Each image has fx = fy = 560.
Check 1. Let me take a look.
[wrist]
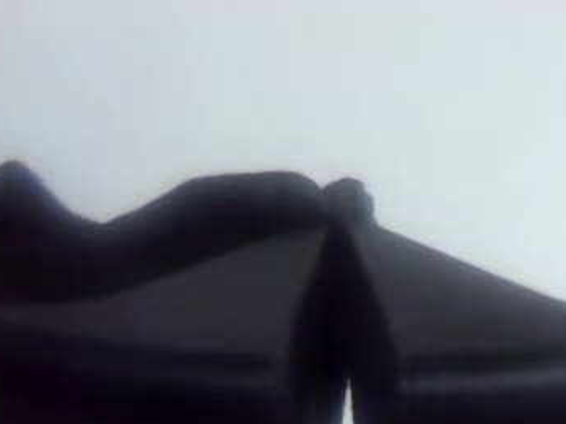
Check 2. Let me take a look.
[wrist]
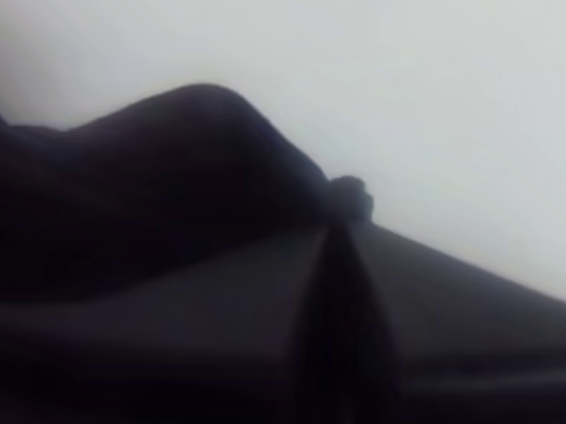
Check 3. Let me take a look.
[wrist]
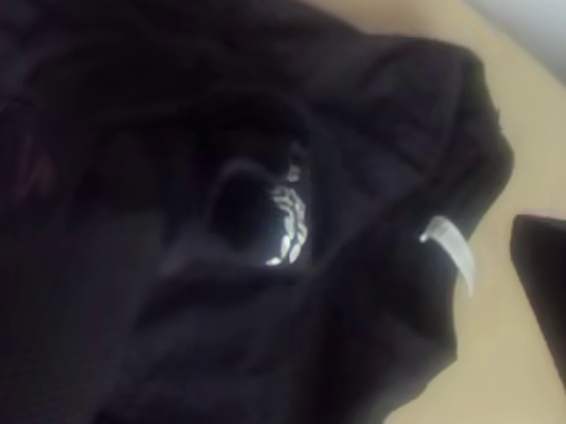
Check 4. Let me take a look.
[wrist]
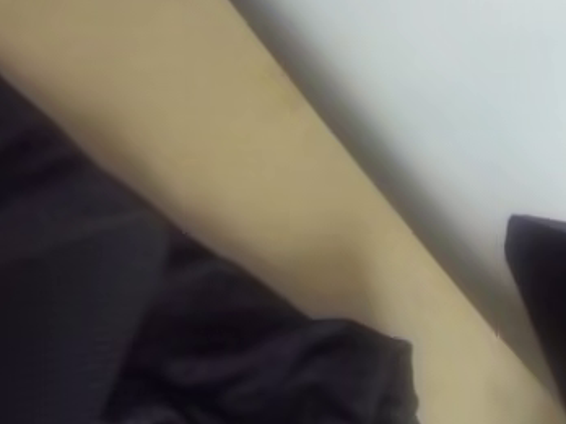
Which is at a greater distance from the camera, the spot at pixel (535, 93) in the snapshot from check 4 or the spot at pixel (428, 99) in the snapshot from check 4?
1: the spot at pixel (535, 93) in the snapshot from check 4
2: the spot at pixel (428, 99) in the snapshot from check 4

2

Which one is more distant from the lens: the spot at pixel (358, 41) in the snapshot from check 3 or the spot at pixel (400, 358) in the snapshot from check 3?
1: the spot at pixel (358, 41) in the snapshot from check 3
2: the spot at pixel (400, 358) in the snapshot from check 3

1

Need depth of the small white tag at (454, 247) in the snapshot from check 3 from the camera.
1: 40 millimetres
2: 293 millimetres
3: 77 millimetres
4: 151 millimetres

2

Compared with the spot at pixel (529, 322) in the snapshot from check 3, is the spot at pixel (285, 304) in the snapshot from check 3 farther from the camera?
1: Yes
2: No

2

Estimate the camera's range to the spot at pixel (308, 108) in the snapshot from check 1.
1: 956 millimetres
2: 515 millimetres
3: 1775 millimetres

2

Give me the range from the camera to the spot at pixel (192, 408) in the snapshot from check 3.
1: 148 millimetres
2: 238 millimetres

2

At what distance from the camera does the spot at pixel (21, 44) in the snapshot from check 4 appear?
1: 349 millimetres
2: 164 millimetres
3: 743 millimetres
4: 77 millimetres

1

